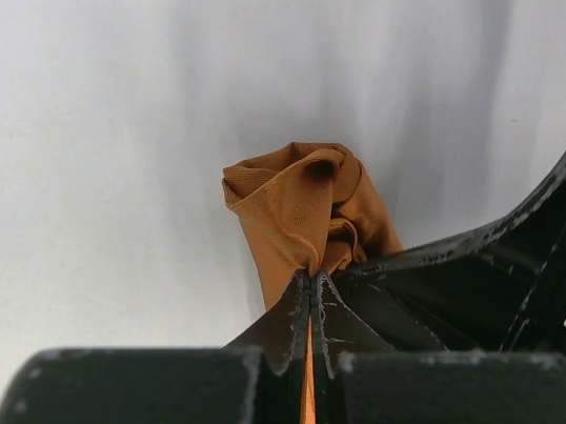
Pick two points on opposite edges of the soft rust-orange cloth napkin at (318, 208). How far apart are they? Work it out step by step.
Real span ≈ 5.5 cm
Endpoints: (247, 238), (372, 186)
Span in pixels = √((372 - 247)² + (238 - 186)²) = 135 px
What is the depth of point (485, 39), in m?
0.180
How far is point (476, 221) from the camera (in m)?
0.197
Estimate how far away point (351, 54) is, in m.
0.174
